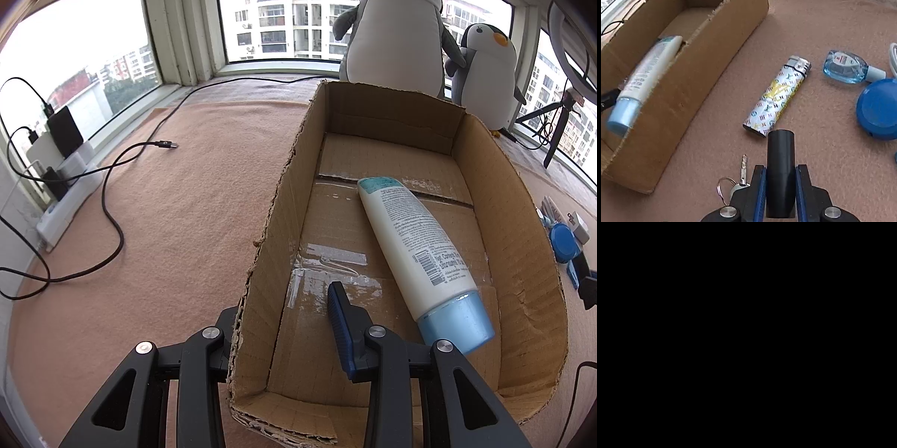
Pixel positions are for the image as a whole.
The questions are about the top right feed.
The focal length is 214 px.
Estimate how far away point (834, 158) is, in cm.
15.3
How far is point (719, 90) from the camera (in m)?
0.20
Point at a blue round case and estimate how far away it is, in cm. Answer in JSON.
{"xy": [886, 108], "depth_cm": 14.2}
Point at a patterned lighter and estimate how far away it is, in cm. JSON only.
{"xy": [778, 97], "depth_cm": 17.4}
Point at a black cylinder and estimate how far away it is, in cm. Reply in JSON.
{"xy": [780, 156], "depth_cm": 11.9}
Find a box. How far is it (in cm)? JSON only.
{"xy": [697, 70], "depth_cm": 16.7}
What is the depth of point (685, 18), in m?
0.28
